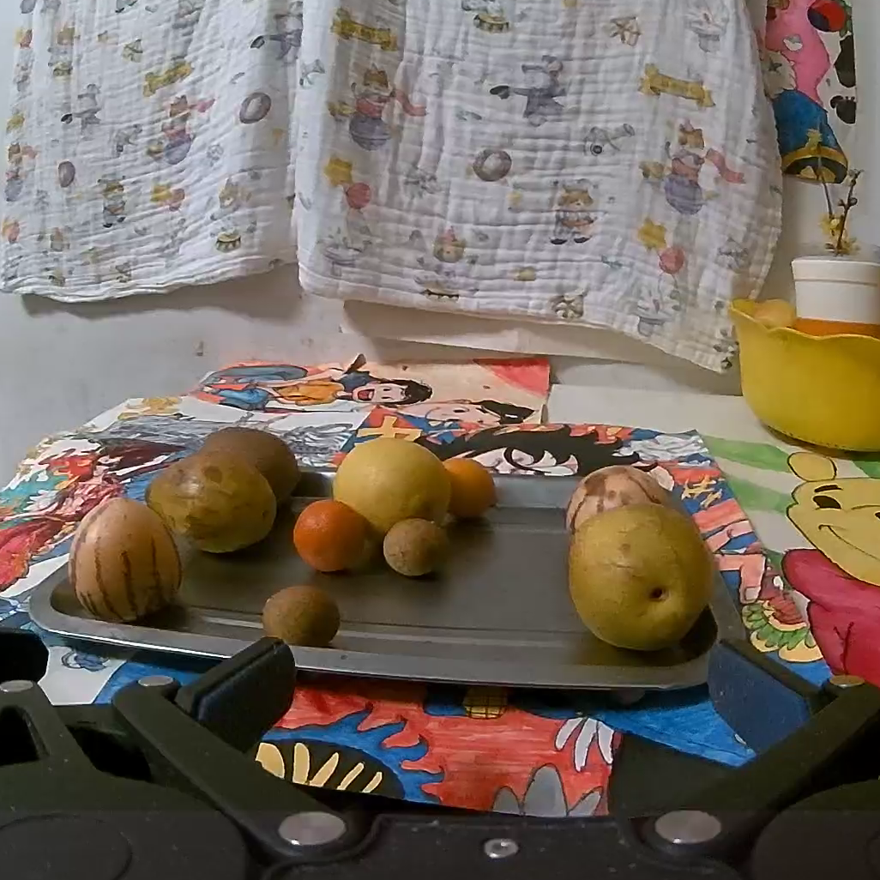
Relative to where the yellow bowl at <829, 391> is, is the grey metal tray at <496, 619> closer to the lens or farther from it?
Closer
Is the small orange at <329, 531> narrow enough for a 5 cm grip? (yes/no)
Yes
is the grey metal tray at <496, 619> down or up from the yellow bowl at <829, 391> in the frame
Down
Left or right: which way does the grey metal tray at <496, 619> travel to reach the small orange at <329, 531> in this shot?
Left
quick one: does the yellow bowl at <829, 391> move right or left to get to the small orange at <329, 531>?
Left
